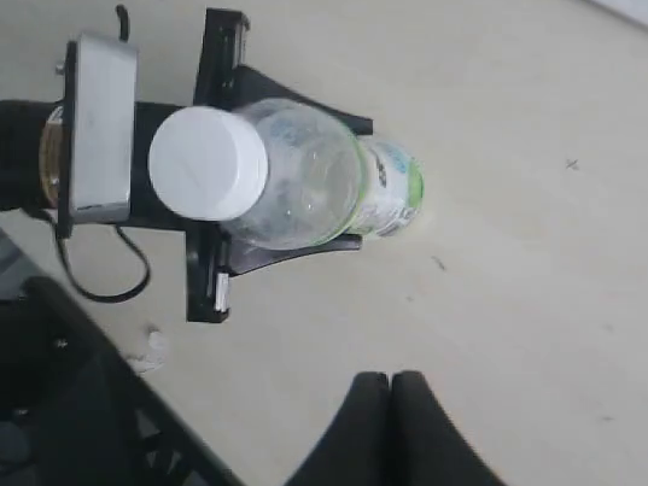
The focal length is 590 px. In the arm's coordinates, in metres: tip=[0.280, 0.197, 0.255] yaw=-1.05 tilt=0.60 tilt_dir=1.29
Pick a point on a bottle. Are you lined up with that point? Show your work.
Bottle: pixel (272, 169)
Where the gripper would land if lowered vertically: (567, 333)
Error right in the picture ≈ -0.085 m
Error up in the picture ≈ 0.071 m
Picture right, in the arm's axes = (cos(yaw), sin(yaw)) = (cos(-1.05), sin(-1.05)) = (0.498, -0.867)
Picture up, in the arm's axes = (-sin(yaw), cos(yaw)) = (0.867, 0.498)
Move = error right × picture right + error up × picture up = -0.085 × (0.498, -0.867) + 0.071 × (0.867, 0.498) = (0.019, 0.109) m
Goal = tip + move = (0.280, 0.197) + (0.019, 0.109) = (0.299, 0.306) m
Length of the move = √(0.019² + 0.109²) = 0.111 m
Lined up (within 0.02 m)? 0.111 ≥ 0.02, so no
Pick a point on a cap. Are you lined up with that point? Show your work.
Cap: pixel (208, 163)
Where the gripper would land if lowered vertically: (567, 333)
Error right in the picture ≈ -0.093 m
Error up in the picture ≈ 0.068 m
Picture right, in the arm's axes = (cos(yaw), sin(yaw)) = (cos(-1.05), sin(-1.05)) = (0.498, -0.867)
Picture up, in the arm's axes = (-sin(yaw), cos(yaw)) = (0.867, 0.498)
Move = error right × picture right + error up × picture up = -0.093 × (0.498, -0.867) + 0.068 × (0.867, 0.498) = (0.013, 0.114) m
Goal = tip + move = (0.280, 0.197) + (0.013, 0.114) = (0.293, 0.311) m
Length of the move = √(0.013² + 0.114²) = 0.115 m
Lined up (within 0.02 m)? 0.115 ≥ 0.02, so no
